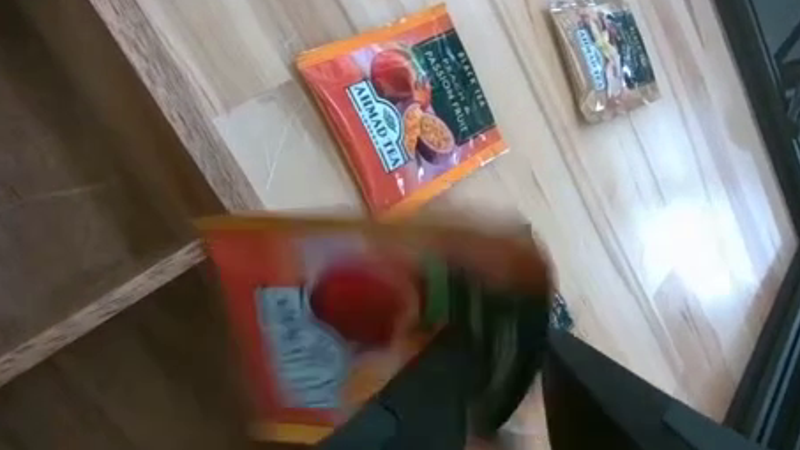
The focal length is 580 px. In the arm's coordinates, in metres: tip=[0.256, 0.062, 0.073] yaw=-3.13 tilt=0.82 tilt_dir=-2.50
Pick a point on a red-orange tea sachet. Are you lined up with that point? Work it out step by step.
Red-orange tea sachet: pixel (343, 334)
Where the gripper would land if lowered straight down: (503, 343)
Error right in the picture ≈ -0.021 m
Error up in the picture ≈ 0.001 m
Picture right, in the arm's axes = (cos(yaw), sin(yaw)) = (cos(-3.13), sin(-3.13)) = (-1.000, -0.012)
Picture up, in the arm's axes = (-sin(yaw), cos(yaw)) = (0.012, -1.000)
Move = error right × picture right + error up × picture up = -0.021 × (-1.000, -0.012) + 0.001 × (0.012, -1.000) = (0.021, -0.001) m
New position = tip + move = (0.256, 0.062) + (0.021, -0.001) = (0.277, 0.061) m
Distance to move = √(0.021² + (-0.001)²) = 0.021 m
Lined up (within 0.02 m)? 0.021 ≥ 0.02, so no
